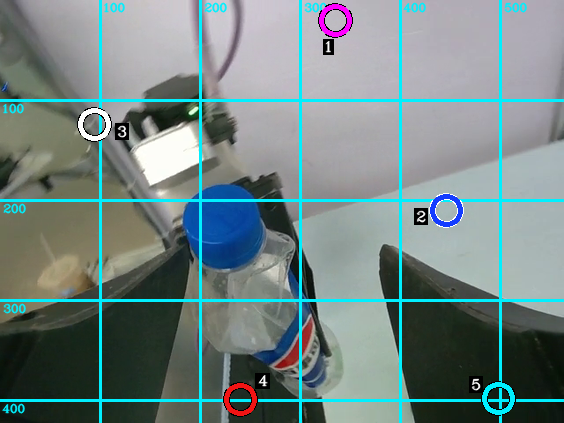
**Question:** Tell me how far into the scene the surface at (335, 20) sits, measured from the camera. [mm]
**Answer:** 660

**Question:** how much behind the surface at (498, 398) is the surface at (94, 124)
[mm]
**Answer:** 648

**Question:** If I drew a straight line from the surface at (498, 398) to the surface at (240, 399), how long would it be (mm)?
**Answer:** 570

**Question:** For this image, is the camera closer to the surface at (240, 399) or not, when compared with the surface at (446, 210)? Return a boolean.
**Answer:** true

